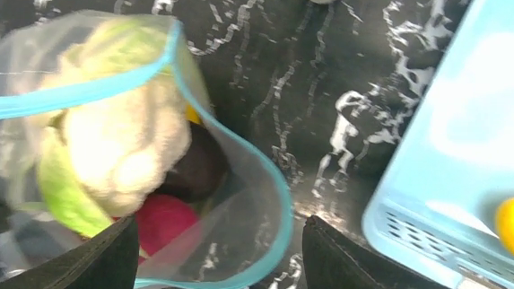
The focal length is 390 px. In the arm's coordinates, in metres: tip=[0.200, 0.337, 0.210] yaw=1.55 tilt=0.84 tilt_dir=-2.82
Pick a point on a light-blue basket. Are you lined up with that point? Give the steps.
Light-blue basket: pixel (502, 142)
Where the gripper would land, going straight down: (300, 175)
Error right in the image ≈ 0.146 m
Error up in the image ≈ 0.028 m
Image right, in the arm's axes = (cos(yaw), sin(yaw)) = (cos(1.55), sin(1.55)) = (0.021, 1.000)
Image up, in the arm's axes = (-sin(yaw), cos(yaw)) = (-1.000, 0.021)
Move = error right × image right + error up × image up = 0.146 × (0.021, 1.000) + 0.028 × (-1.000, 0.021) = (-0.025, 0.147) m
Goal = tip + move = (0.200, 0.337) + (-0.025, 0.147) = (0.175, 0.484) m
Length of the move = √((-0.025)² + 0.147²) = 0.149 m
Lined up (within 0.02 m)? 0.149 ≥ 0.02, so no
